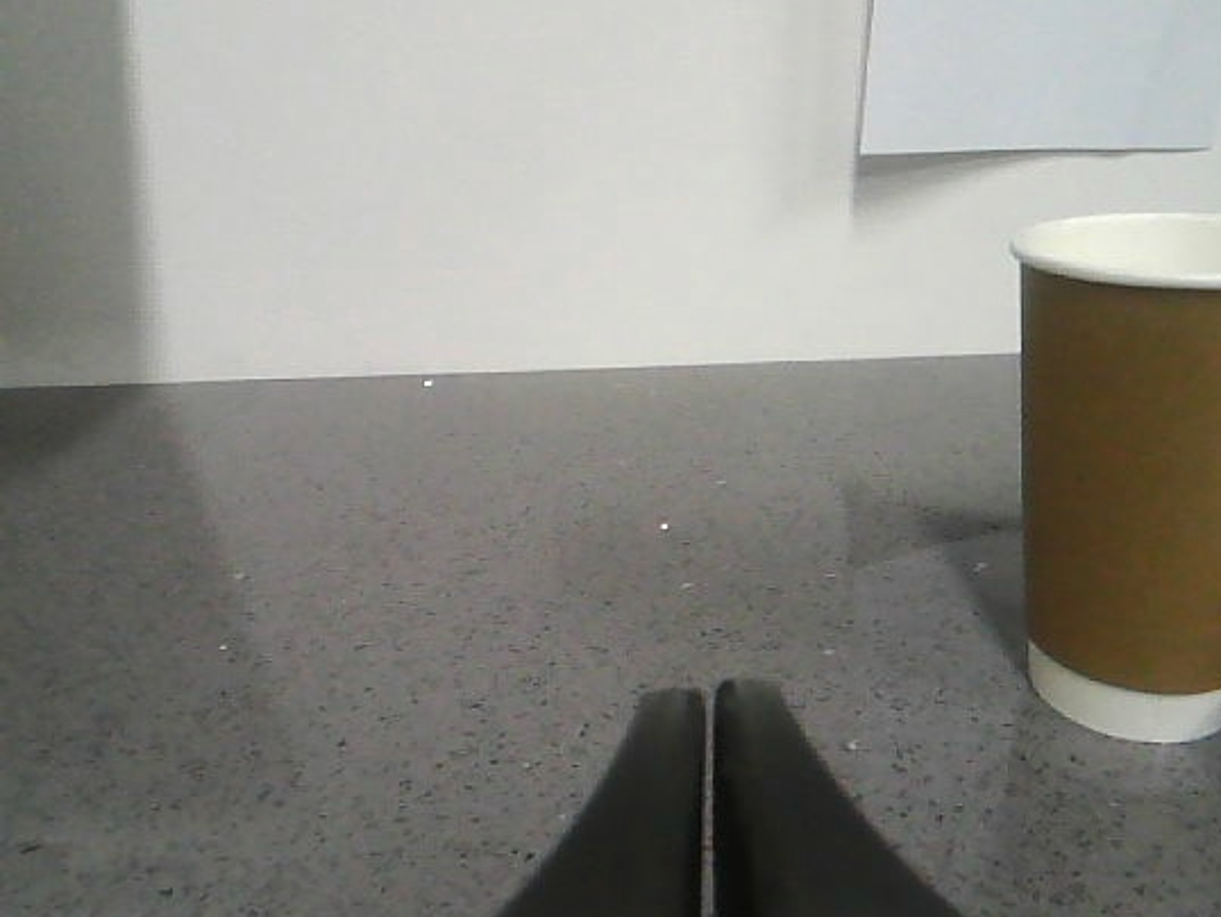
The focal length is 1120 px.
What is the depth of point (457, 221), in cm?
60.9
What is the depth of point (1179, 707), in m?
0.290
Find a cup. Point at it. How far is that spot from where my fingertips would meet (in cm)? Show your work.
Where the fingertips would meet: at (709, 759), depth ~ 12.0 cm
Cup: at (1183, 468), depth ~ 27.0 cm
Ahead = object depth - fingertip depth = 27.0 - 12.0 = 15.0 cm
Right of the fingertips ~ 11.3 cm
Down from the fingertips ~ -3.3 cm
Straight-line distance = sqrt(ahead**2 + right**2 + down**2) = sqrt(15.0**2 + 11.3**2 + (-3.3)**2) = 19.1 cm
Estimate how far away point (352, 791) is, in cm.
27.6
